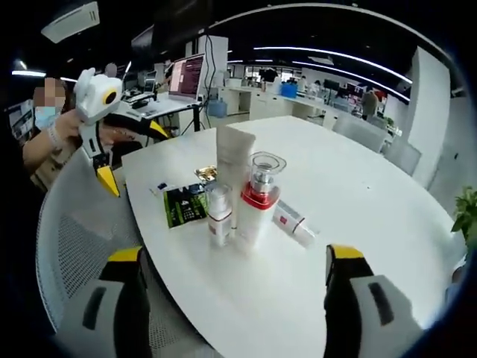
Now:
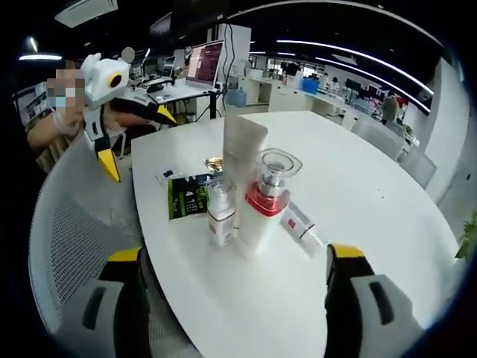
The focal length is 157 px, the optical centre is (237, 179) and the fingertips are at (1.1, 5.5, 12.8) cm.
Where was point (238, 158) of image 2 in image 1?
[231, 163]
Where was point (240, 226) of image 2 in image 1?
[237, 225]
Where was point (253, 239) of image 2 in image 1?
[251, 234]
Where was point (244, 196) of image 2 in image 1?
[239, 195]
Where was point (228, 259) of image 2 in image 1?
[229, 258]
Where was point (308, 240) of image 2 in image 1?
[300, 233]
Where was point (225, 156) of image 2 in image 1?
[219, 163]
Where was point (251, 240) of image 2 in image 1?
[249, 235]
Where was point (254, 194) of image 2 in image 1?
[248, 192]
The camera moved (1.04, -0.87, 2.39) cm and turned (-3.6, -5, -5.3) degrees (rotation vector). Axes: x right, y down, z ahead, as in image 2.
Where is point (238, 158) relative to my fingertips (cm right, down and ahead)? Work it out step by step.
Same point in image 1: (231, 163)
Lens distortion: small
Without the rotation = (231, 163) rotated by (3.6, 5, 5.3) degrees = (247, 153)
Parallax in x = 247 − 238 = 9 px, too small to triangulate
Estimated depth ≈ 16.2 cm
Right of the camera = (x − centre x) × depth / focal length = (238 − 237) × 16.2 / 157 = 0.1 cm
Down from the camera = (y − centre y) × depth / focal length = (158 − 179) × 16.2 / 157 = -2.2 cm
From the fingertips = (right, down, depth) − fingertips = (0.1, -2.2, 16.2) − (1.1, 5.5, 12.8) = (-1.0, -7.7, 3.4) cm
If I closed now, would that point be between the fingertips? no
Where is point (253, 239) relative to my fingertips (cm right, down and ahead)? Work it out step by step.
Same point in image 1: (251, 234)
Lens distortion: small
Without the rotation = (251, 234) rotated by (3.6, 5, 5.3) degrees = (260, 225)
Parallax in y = 225 − 239 = -14 px
Pixels from centre = 225 − 179 = 46 px
Depth = (focal length × move down − pixels from centre × move ahead) / parallax = (157 × (-0.87) − 46 × 2.39) / (-14) = (-136.59 − 109.94) / (-14) = -246.53 / (-14) = 17.6 cm
Right of the camera ≈ 2.0 cm
Down from the camera ≈ 7.1 cm
From the fingertips = (right, down, depth) − fingertips = (2.0, 7.1, 17.6) − (1.1, 5.5, 12.8) = (0.9, 1.6, 4.8) cm
If I closed now, would that point be between the fingertips? no
